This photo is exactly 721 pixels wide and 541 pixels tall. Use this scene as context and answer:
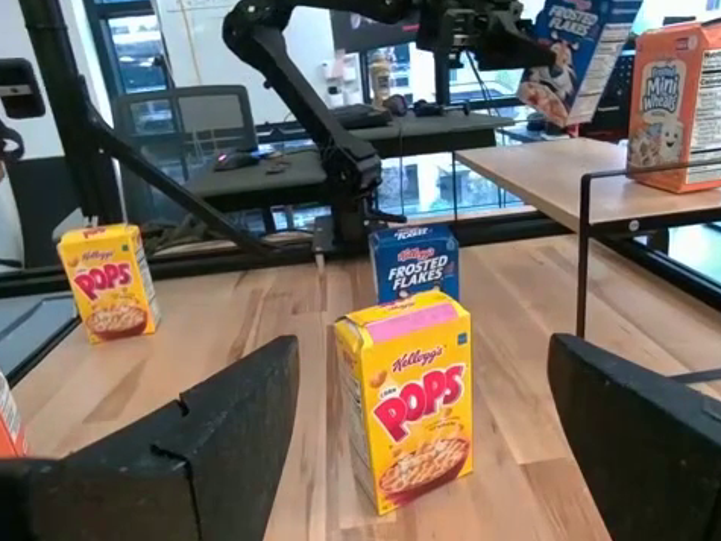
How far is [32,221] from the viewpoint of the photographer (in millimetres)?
3227

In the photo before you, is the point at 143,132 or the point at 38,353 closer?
the point at 38,353

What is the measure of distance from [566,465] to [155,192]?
86.3 cm

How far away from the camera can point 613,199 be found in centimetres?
38.7

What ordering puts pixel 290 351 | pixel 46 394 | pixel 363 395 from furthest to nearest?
1. pixel 46 394
2. pixel 363 395
3. pixel 290 351

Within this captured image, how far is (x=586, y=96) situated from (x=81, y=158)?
648 millimetres

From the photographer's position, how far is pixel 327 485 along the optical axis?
33.6 centimetres

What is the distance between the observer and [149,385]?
48.4 centimetres

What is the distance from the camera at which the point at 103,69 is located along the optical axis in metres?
3.419

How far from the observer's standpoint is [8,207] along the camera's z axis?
10.447ft

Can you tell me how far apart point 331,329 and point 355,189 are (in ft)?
0.805

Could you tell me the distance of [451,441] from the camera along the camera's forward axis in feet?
1.020

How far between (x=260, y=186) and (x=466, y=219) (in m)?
0.501

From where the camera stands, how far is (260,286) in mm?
694

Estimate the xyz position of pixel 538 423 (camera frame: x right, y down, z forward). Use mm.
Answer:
(136, 117, 369)

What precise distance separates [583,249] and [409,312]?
15.2cm

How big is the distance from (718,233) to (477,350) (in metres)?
3.497

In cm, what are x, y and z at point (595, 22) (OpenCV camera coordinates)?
(20.9, -22.1, 42.4)

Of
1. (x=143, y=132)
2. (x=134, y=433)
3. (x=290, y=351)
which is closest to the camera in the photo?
(x=134, y=433)

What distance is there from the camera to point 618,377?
7.9cm

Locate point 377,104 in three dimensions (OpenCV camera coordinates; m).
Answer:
(0.051, -0.489, 1.446)

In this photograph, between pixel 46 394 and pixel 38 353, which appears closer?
pixel 46 394

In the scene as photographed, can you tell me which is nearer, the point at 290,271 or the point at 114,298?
the point at 114,298
